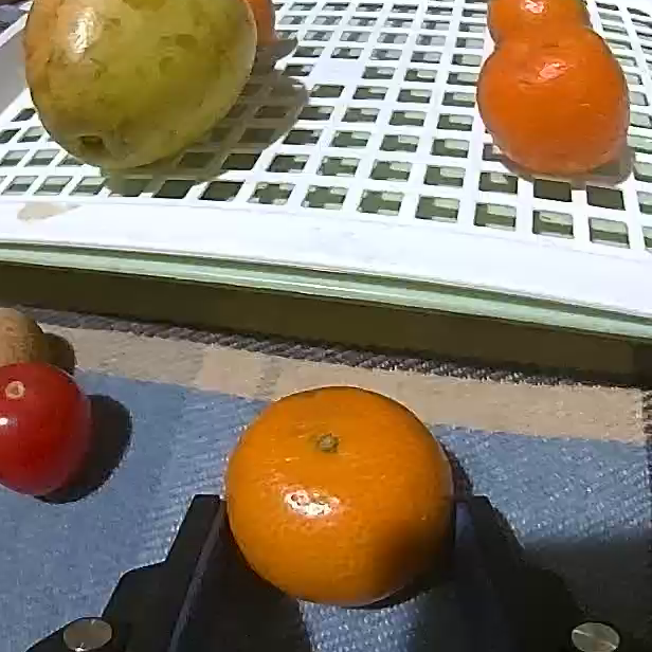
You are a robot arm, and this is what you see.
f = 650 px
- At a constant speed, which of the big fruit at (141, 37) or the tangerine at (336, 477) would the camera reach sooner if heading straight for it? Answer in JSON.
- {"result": "the tangerine"}
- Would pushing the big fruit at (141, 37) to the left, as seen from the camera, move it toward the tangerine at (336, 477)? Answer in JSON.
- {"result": "no"}
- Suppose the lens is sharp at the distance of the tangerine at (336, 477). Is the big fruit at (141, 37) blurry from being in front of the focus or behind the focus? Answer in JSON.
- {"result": "behind the focus"}
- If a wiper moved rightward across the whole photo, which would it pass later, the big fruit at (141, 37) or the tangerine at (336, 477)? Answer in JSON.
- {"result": "the tangerine"}
